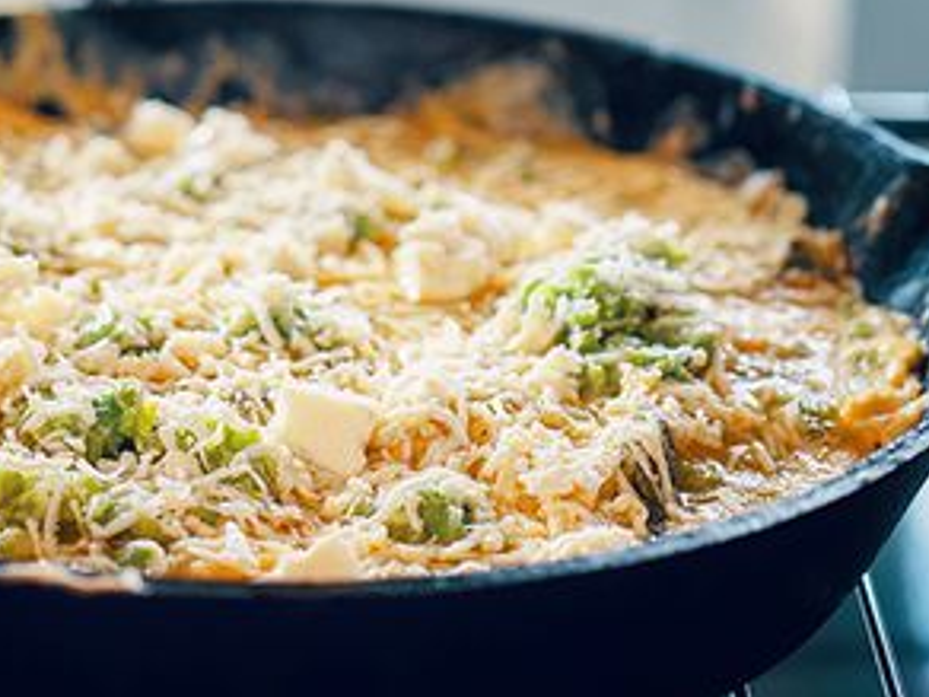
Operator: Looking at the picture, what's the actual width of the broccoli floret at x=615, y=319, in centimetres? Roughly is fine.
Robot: 4 centimetres.
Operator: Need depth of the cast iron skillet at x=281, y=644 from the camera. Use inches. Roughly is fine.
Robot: 27 inches.
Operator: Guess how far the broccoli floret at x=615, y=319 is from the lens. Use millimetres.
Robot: 822 millimetres.
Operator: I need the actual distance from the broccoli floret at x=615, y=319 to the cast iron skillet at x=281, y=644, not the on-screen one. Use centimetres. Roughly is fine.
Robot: 16 centimetres.
